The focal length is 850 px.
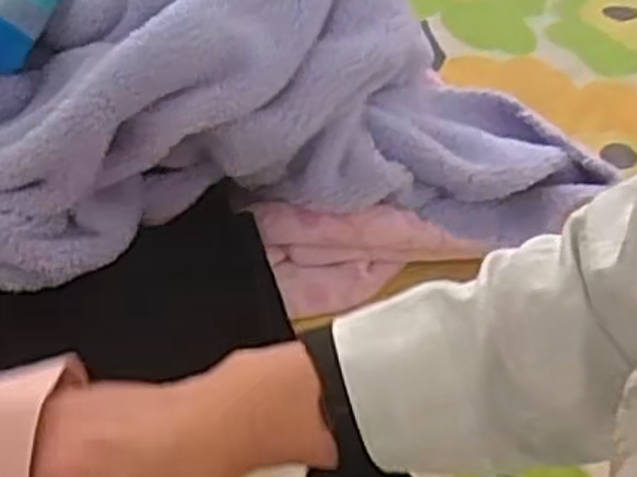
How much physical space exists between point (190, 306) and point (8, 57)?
0.25 meters

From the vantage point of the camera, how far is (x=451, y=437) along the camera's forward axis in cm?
39.0

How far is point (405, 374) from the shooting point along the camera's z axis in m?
0.39

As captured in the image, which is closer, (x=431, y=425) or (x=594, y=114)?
(x=431, y=425)

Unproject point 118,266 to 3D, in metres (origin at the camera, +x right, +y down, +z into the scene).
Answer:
(-0.165, 0.022, 0.687)

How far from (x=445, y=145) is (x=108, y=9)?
30.9 cm

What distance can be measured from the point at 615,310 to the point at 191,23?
35.6 cm

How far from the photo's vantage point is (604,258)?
1.206 feet

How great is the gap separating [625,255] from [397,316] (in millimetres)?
98

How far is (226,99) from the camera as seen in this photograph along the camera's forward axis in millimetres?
614

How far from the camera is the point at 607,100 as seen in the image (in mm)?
1021

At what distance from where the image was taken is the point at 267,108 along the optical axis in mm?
641

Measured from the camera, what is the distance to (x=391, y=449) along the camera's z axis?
1.290 ft

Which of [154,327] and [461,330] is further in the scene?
[154,327]

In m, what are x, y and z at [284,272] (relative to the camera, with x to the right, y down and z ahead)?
(-0.033, 0.026, 0.736)

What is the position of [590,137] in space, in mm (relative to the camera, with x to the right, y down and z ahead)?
(289, -116, 981)

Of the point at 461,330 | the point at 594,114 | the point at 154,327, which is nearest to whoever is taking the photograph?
the point at 461,330

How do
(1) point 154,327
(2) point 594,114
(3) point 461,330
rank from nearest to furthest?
1. (3) point 461,330
2. (1) point 154,327
3. (2) point 594,114

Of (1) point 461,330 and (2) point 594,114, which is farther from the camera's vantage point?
(2) point 594,114

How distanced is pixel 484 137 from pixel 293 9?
0.760 ft

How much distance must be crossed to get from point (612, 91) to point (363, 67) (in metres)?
0.47

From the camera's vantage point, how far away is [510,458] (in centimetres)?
39.8

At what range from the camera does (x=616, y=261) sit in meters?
0.36
